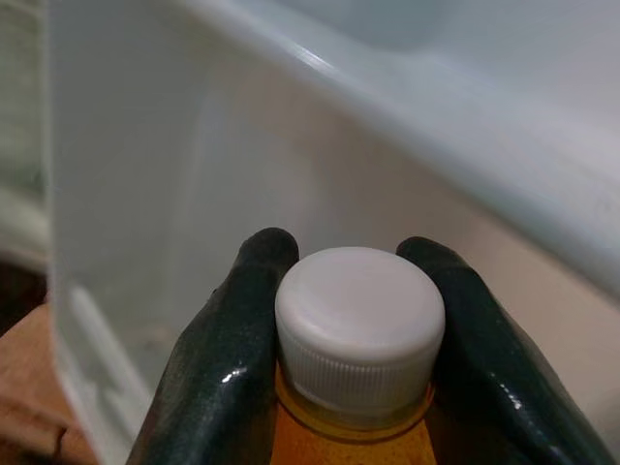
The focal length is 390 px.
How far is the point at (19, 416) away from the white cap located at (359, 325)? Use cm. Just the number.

53.1

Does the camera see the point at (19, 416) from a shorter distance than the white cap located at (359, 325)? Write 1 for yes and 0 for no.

0

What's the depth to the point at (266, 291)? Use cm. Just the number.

6.8

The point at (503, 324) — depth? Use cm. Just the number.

6.2

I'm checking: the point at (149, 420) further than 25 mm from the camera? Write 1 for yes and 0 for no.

1

